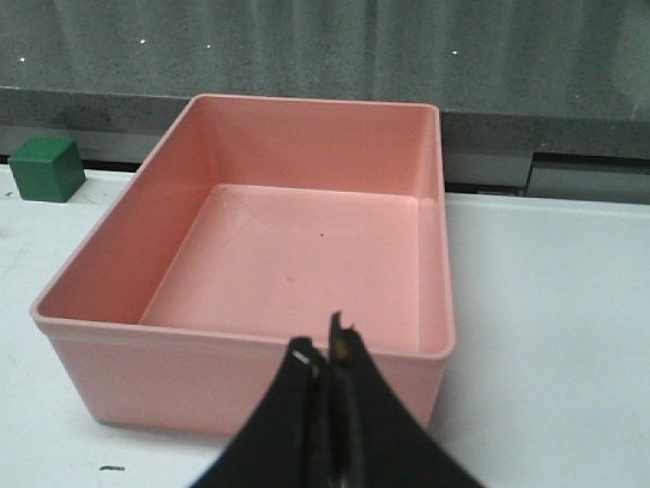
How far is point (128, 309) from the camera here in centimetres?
44.6

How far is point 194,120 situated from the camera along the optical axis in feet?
1.827

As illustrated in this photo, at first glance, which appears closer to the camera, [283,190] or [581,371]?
[581,371]

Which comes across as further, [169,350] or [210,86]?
[210,86]

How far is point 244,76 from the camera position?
63.2 centimetres

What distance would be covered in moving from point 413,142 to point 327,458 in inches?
19.32

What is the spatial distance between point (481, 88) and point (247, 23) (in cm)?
34.5

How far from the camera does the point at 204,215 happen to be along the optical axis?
57.6 cm

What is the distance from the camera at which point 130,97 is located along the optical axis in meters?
0.593

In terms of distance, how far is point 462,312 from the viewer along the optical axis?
1.570 ft

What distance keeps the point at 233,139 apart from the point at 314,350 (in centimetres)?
50.0

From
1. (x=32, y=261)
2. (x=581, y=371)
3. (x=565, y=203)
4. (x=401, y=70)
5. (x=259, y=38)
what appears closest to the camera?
(x=581, y=371)

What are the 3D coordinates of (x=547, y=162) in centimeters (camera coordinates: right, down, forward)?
(22.3, -8.2, 59.6)

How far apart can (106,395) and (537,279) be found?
351 millimetres

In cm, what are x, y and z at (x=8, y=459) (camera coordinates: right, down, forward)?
(-19.8, 13.5, 37.6)

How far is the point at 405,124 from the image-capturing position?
55.6 centimetres

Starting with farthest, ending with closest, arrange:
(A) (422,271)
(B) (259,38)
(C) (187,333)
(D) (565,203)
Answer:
(B) (259,38)
(D) (565,203)
(A) (422,271)
(C) (187,333)

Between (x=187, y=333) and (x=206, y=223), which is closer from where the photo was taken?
(x=187, y=333)

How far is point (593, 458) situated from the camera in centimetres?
37.8

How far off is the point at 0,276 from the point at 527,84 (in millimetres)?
537

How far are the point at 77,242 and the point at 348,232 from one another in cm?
25.4

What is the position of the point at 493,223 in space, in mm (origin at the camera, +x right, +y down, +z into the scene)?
(162, -20, 573)

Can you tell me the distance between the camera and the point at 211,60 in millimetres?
671
